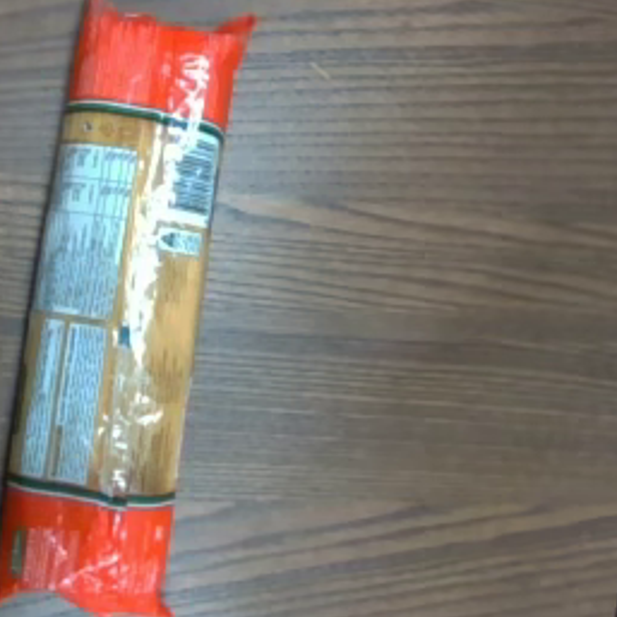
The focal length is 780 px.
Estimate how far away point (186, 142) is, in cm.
36.6
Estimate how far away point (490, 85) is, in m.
0.436
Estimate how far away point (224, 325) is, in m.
0.410
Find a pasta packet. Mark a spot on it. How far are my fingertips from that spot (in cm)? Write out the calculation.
Where the fingertips would meet: pixel (188, 588), depth ~ 9.5 cm
Pasta packet: pixel (85, 536), depth ~ 36.0 cm
Ahead = object depth - fingertip depth = 36.0 - 9.5 = 26.5 cm
Right of the fingertips ~ -5.0 cm
Down from the fingertips ~ 7.0 cm
Total distance = sqrt(ahead**2 + right**2 + down**2) = sqrt(26.5**2 + (-5.0)**2 + 7.0**2) = 27.9 cm
